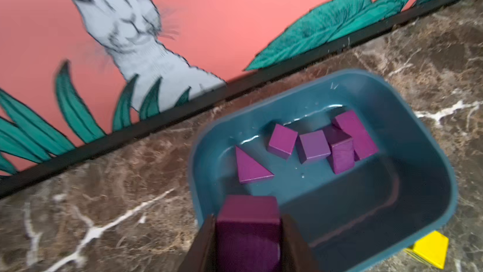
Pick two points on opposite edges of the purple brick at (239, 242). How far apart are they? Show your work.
Actual size ≈ 2.6 cm
Edge pixels: (216, 242), (280, 242)
Size in the image = 280 − 216 = 64 px
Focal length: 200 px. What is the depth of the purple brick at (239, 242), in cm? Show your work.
Distance from the camera = focal length × actual size / size in the image = 200 × 2.6 / 64 = 8.1 cm
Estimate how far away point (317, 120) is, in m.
0.277
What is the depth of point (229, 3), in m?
0.223
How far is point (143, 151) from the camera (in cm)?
26.9
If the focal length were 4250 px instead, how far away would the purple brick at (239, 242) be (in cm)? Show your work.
Distance from the camera = focal length × actual size / size in the image = 4250 × 2.6 / 64 = 172.7 cm
